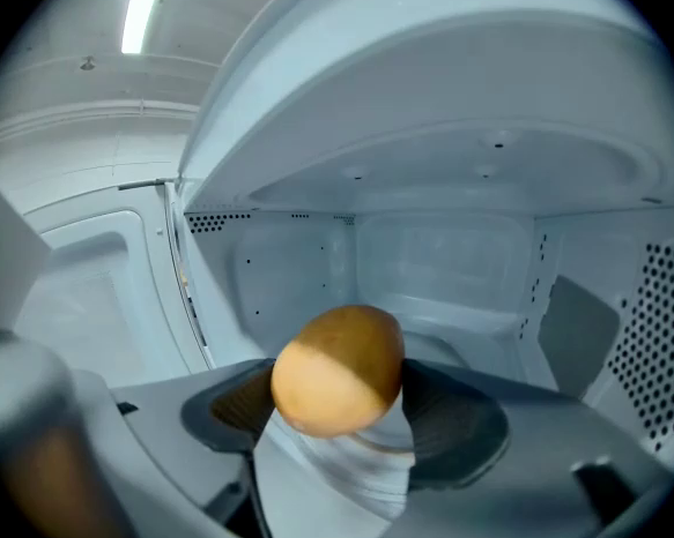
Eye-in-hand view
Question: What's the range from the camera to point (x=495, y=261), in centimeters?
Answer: 20.1 centimeters

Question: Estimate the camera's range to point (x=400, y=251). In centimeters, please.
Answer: 28.4 centimeters

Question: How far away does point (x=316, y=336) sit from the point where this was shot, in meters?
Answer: 0.083 meters

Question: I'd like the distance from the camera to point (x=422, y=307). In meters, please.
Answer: 0.278 meters

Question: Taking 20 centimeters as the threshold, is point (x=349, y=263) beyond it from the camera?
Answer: yep

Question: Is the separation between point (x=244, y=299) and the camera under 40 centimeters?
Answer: yep

